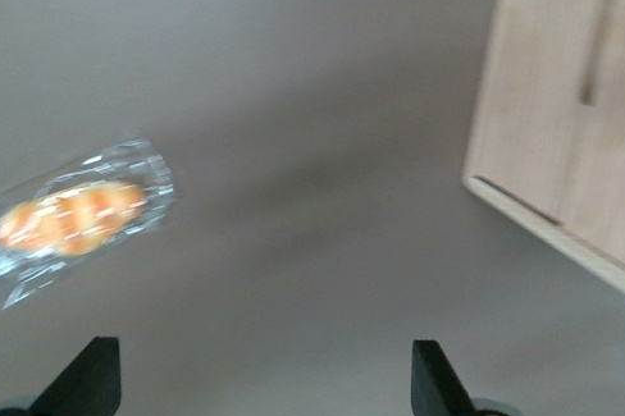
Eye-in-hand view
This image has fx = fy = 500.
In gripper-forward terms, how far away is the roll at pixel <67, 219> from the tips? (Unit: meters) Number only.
0.291

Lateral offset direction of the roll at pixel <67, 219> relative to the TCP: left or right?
left

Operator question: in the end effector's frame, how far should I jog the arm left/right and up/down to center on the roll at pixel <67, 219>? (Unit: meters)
left by 0.201; down by 0.049

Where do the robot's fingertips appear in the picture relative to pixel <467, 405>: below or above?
above

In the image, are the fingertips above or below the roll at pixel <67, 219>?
below

